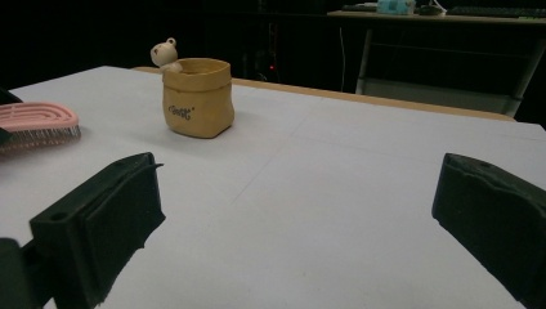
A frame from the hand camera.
How wide do my fingers need to spread to hold the small tan pot at <197, 106> in centimeters?
7.6
dist the brush at <39, 124> to the small tan pot at <197, 106> in centimeters?
16.2
